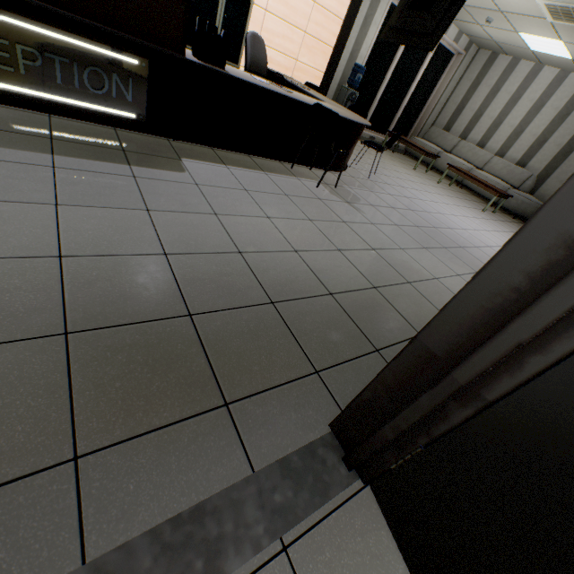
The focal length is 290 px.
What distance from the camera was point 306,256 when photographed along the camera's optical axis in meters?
2.32

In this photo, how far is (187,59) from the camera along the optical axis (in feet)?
8.88

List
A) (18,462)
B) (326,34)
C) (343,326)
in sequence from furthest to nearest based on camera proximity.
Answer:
(326,34)
(343,326)
(18,462)

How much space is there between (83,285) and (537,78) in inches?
450

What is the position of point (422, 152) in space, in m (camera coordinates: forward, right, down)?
(7.96, 3.77, -3.72)

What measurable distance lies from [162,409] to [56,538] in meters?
0.41

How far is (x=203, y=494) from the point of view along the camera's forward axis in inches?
36.6

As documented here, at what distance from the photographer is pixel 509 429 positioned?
723 mm

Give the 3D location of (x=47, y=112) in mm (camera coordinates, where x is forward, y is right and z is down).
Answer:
(2521, -2100, -1533)

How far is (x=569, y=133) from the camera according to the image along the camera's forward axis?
7.32 m

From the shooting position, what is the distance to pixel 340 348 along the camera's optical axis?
65.6 inches

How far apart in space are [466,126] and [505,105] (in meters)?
1.03

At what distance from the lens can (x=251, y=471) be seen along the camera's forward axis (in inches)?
40.6

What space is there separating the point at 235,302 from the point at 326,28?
24.7 ft

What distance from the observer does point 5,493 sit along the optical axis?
0.78 meters

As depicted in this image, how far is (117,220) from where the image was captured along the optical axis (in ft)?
5.93

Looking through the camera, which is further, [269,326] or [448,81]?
[448,81]

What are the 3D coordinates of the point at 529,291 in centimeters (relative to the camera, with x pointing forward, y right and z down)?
(66, 56, 1)

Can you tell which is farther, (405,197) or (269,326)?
(405,197)

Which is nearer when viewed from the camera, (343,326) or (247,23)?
(343,326)

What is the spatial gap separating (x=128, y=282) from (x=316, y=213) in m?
2.12

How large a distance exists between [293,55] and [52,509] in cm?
806

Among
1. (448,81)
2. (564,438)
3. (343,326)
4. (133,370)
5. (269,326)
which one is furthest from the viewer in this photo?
(448,81)
